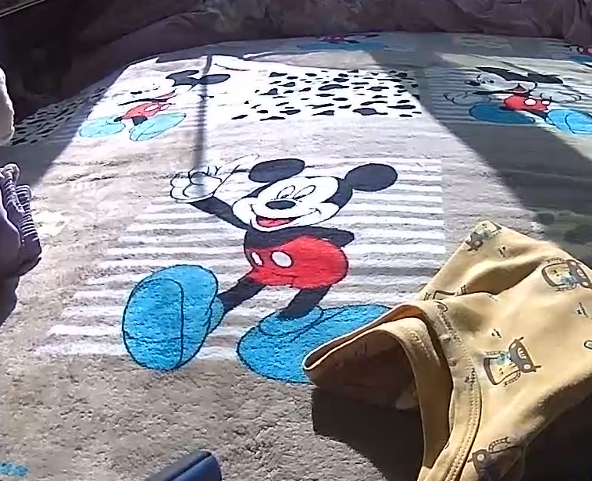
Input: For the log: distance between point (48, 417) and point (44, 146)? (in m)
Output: approx 0.601 m
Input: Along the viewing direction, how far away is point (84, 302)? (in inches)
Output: It's about 17.3 in away.
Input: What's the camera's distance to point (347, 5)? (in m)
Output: Roughly 1.367 m.
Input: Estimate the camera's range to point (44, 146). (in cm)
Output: 82.7 cm or so.
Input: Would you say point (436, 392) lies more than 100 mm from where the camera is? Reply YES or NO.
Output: YES.
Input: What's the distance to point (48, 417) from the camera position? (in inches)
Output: The camera is 13.1 in from point (48, 417).
